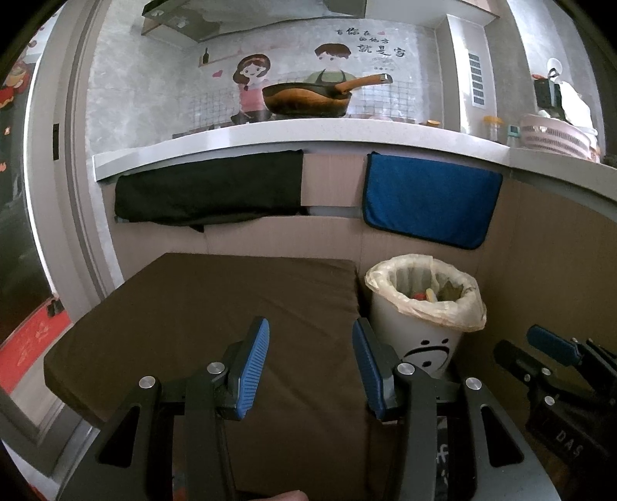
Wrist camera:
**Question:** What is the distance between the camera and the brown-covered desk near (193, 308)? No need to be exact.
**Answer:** 41 centimeters

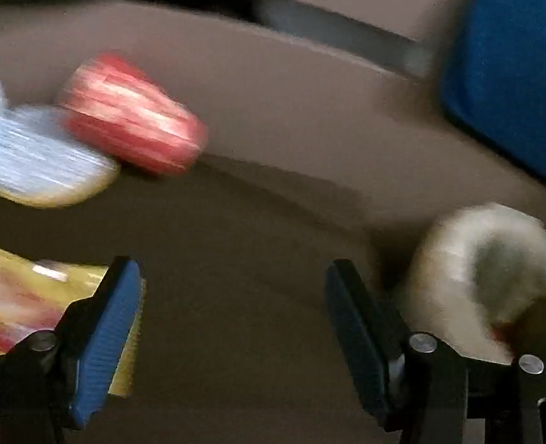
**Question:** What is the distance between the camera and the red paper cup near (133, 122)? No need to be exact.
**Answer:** 23 centimeters

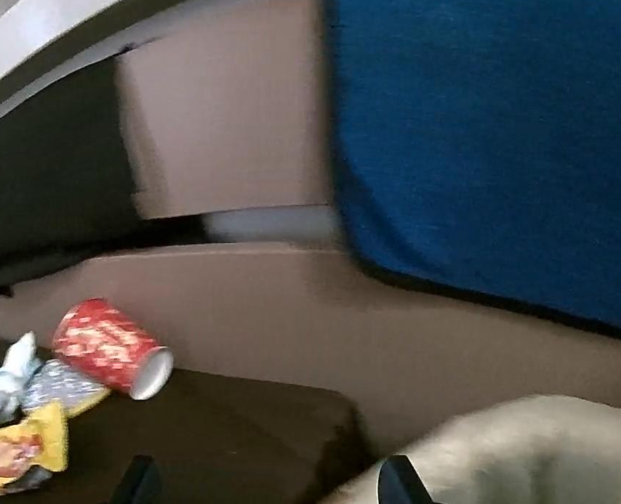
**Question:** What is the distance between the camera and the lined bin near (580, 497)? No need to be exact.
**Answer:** 20 centimeters

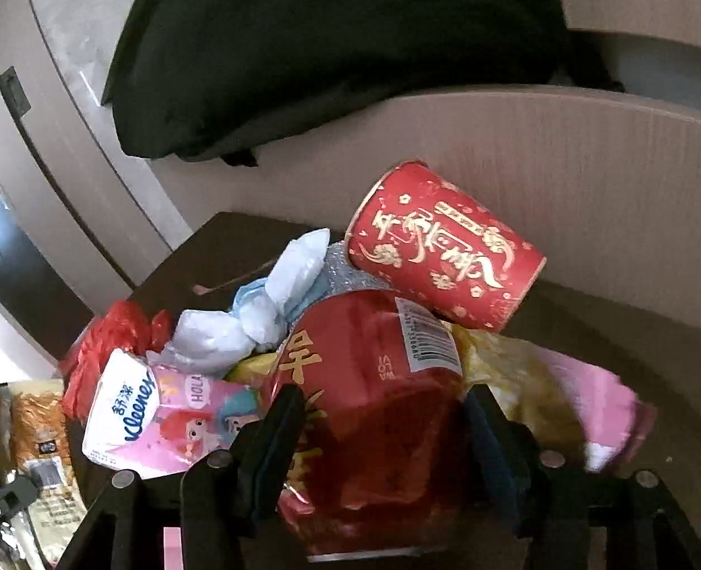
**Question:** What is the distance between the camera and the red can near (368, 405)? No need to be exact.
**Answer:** 10 centimeters

